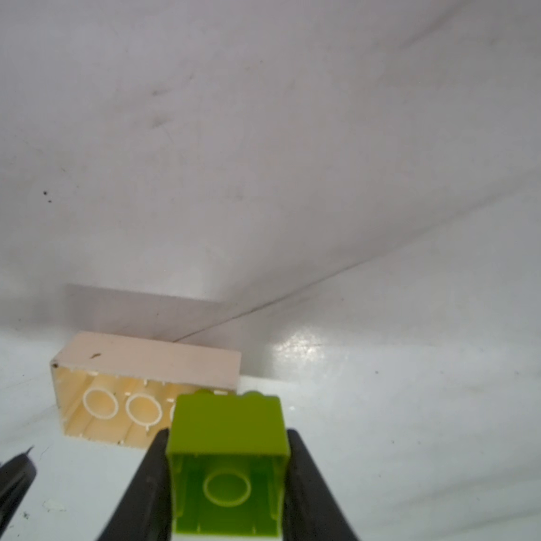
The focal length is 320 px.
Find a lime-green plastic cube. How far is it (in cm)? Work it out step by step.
Location: (227, 446)
Edge pixels: (169, 461), (287, 464)
Size in pixels = sqrt((287 - 169)^2 + (464 - 461)^2) = 118 px
True size: about 3.0 cm
Depth = focal length * true size / size in pixels = 320 * 3.0 / 118 = 8.1 cm
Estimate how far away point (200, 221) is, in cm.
10.7
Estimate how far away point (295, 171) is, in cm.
9.8
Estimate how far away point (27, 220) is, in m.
0.12
